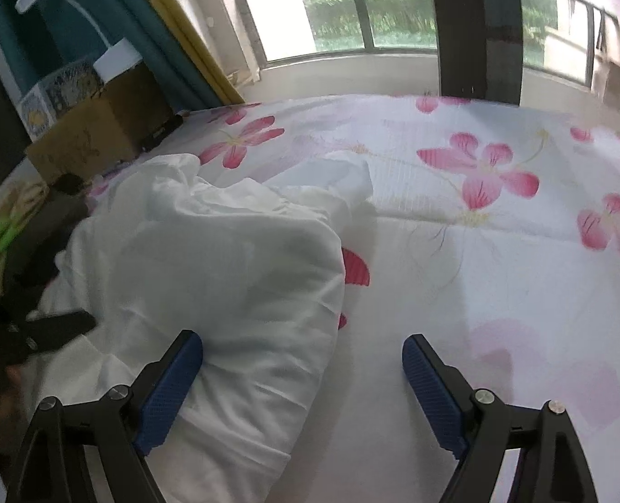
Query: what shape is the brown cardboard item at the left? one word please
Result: rectangular
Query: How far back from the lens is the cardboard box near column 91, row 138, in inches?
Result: 12.1 in
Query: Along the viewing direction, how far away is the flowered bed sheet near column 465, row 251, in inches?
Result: 5.6 in
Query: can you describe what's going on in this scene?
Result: a gripper with two dark fingers is held over a surface covered in a white sheet with pink flowers, next to a crumpled white cloth or bag. behind it there are windows with greenery outside, teal and yellow curtains, and some boxes off to the left.
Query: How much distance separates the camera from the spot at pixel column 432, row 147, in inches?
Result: 8.4 in
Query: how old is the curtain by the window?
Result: can't tell from the photo
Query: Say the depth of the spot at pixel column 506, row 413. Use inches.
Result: 2.2 in
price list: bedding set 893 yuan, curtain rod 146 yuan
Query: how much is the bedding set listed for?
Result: the bedding set is listed at 893 yuan.
